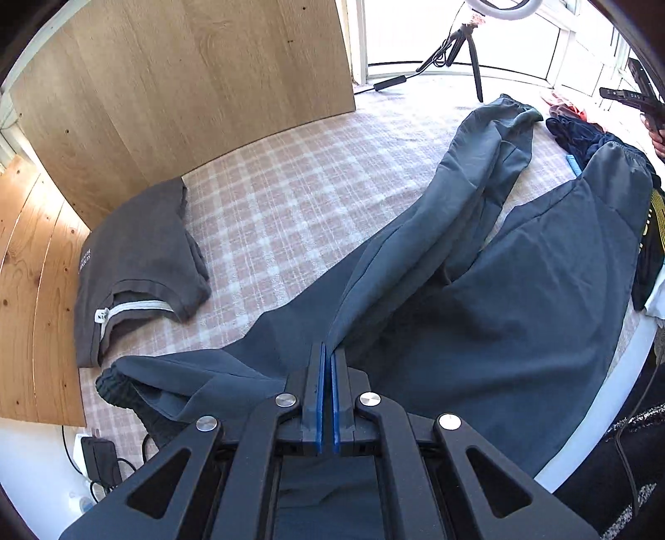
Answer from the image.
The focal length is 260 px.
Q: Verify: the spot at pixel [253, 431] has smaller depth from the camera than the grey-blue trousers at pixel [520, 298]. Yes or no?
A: yes
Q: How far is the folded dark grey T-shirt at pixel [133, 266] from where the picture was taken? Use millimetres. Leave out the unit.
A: 242
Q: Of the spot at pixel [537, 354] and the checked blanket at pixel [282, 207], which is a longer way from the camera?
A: checked blanket at pixel [282, 207]
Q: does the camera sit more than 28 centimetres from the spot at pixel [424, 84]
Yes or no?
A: yes
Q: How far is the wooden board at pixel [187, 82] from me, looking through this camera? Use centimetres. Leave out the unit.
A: 24.5
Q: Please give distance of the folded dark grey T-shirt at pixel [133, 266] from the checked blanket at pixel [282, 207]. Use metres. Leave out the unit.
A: 0.202
